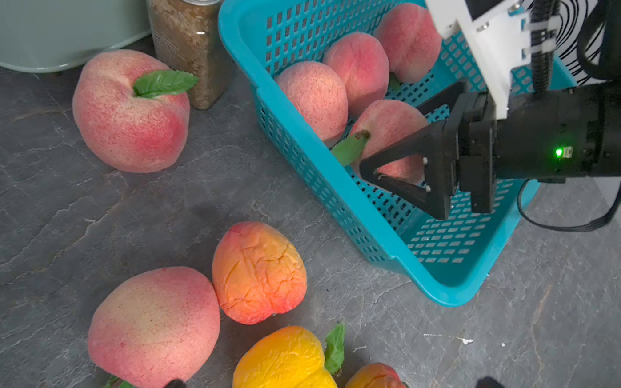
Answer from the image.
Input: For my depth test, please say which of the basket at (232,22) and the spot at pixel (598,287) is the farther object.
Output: The spot at pixel (598,287)
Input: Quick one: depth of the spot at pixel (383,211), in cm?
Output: 32.9 cm
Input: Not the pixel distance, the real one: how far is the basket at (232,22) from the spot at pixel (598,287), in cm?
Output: 57.4 cm
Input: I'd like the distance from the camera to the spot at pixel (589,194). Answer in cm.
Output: 47.5 cm
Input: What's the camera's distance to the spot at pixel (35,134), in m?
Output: 0.251 m
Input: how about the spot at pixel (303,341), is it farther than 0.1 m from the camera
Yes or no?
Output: Yes
